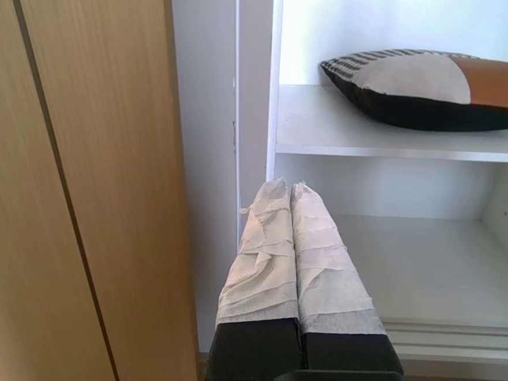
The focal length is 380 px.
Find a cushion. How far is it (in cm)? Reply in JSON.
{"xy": [449, 88], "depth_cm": 69.5}
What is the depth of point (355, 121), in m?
0.826
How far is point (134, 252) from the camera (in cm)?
65.4
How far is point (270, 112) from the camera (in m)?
0.640
